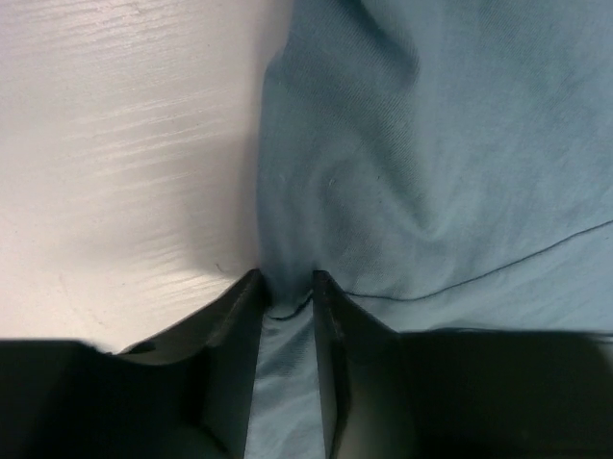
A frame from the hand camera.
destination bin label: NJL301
(1) What is the depth value of the surface at (166, 307)?
Solution: About 5.9 inches
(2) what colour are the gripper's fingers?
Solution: the gripper's fingers are black.
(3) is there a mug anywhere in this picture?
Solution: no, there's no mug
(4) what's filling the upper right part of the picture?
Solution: it's a piece of blue-grey cloth.
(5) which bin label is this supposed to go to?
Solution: NJL301
(6) How far away does the surface at (550, 420) sit from the point where this was shot?
Solution: About 1.2 inches
(7) Tell me the distance from the viewpoint to the surface at (358, 285).
Solution: About 6.3 inches
(8) Say which is more distant from the camera: the spot near (431, 171) or the surface at (108, 83).
Solution: The spot near (431, 171)
